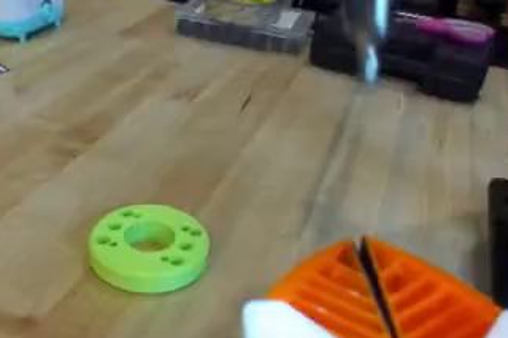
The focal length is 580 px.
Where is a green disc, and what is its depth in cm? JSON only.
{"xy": [150, 243], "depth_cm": 44.8}
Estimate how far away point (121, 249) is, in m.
0.413
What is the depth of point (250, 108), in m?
0.678
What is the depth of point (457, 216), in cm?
53.1
